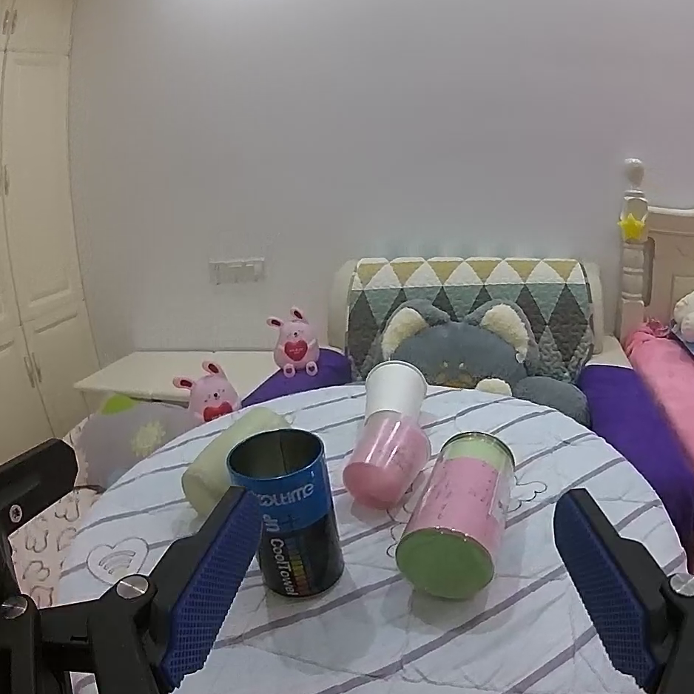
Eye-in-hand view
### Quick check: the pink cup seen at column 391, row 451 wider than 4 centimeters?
yes

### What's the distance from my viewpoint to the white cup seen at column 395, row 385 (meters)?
Estimated at 0.505 meters.

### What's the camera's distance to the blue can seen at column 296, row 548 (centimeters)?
I'd say 27.6 centimeters.

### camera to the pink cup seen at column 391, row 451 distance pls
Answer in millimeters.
Roughly 390 millimeters from the viewpoint.

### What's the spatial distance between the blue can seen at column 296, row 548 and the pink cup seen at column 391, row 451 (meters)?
0.136 meters or so.

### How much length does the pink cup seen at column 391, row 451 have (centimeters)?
Best guess, 8.8 centimeters.

